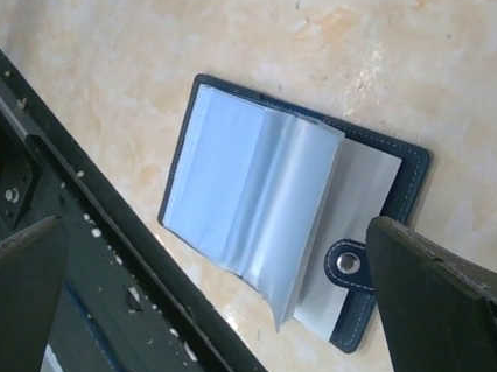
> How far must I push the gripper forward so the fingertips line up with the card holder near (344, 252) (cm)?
Roughly 2.8 cm.
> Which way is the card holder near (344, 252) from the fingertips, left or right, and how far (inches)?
It's 2.1 in to the right.
